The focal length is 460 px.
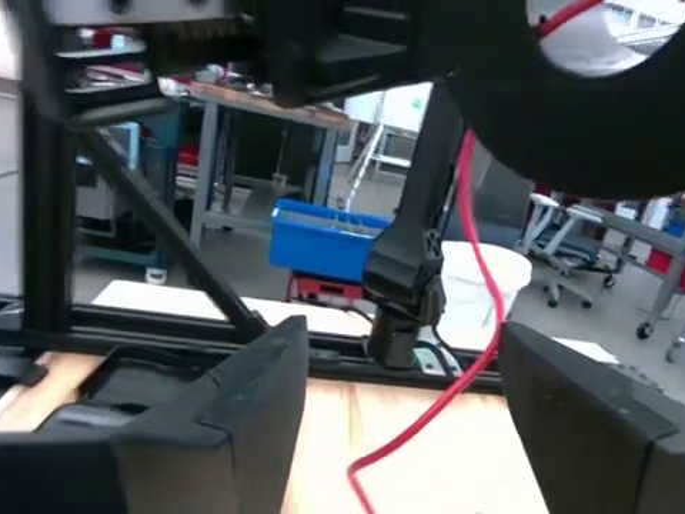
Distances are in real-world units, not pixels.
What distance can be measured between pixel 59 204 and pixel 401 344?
1.189ft

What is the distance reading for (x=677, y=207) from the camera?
297.1cm

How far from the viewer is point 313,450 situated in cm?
40.1

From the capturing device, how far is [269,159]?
3.15 metres

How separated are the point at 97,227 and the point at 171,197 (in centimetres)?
42.0

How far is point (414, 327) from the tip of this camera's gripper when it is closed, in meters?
0.42

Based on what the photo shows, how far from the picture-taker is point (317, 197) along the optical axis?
275.7 centimetres

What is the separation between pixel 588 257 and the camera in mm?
3374

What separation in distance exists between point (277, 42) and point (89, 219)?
249.9 cm

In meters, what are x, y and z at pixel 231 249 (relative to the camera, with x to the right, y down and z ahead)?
(-0.677, -0.048, 2.884)

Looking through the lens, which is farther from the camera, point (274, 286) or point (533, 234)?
point (533, 234)

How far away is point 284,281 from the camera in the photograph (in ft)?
8.42

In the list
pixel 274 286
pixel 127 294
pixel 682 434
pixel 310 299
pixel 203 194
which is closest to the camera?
pixel 682 434

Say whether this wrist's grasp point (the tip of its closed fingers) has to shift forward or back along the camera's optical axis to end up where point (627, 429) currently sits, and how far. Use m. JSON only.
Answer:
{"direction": "back", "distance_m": 0.048}

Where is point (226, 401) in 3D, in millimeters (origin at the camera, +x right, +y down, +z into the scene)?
(-16, 21, 66)

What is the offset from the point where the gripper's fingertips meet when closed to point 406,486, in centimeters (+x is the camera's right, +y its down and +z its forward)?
(3.8, 17.2, 27.2)

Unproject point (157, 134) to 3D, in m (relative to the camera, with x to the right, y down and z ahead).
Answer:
(-0.821, -0.544, 2.094)

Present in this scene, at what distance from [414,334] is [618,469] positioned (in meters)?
0.46

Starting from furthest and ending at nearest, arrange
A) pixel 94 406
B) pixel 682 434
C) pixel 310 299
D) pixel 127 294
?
pixel 310 299 > pixel 127 294 > pixel 94 406 > pixel 682 434

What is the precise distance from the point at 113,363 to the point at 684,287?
3409mm

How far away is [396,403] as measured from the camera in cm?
48.9

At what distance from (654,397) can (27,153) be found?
0.47 metres

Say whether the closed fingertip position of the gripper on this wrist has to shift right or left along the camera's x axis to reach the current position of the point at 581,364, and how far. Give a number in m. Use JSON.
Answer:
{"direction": "right", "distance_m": 0.027}

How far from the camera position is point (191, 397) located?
6.7 centimetres

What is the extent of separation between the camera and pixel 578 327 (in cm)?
294.6

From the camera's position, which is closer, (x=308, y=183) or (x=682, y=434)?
(x=682, y=434)

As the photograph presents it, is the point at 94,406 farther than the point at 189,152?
No
